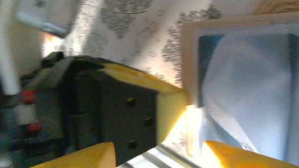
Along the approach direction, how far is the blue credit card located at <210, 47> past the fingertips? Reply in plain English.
2.5 inches more.
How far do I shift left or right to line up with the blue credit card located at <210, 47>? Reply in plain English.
Should be 1.4 inches right.
